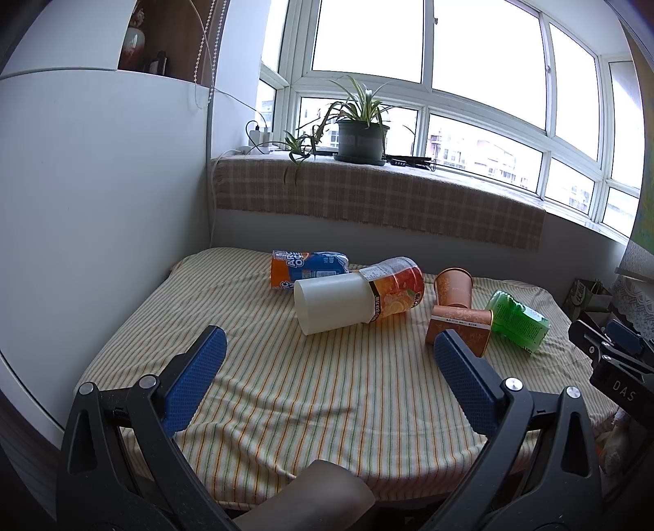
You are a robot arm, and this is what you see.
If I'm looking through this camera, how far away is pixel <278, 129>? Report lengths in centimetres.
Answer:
I'd say 114.3cm.
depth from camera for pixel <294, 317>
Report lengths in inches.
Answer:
About 13.9in from the camera.
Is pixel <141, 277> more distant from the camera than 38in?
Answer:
No
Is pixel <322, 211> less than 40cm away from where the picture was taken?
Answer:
No
